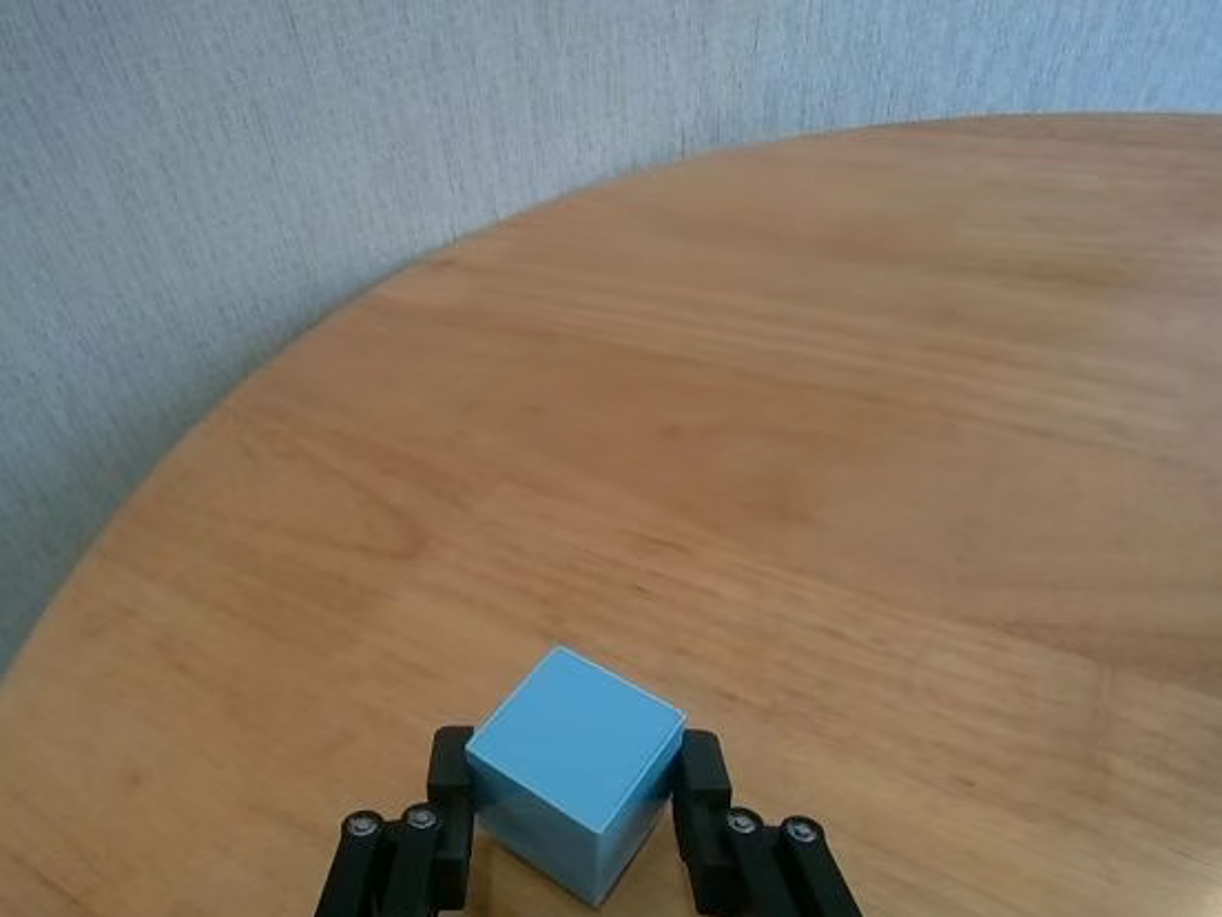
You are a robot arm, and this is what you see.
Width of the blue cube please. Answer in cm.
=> Best guess: 3.7 cm.
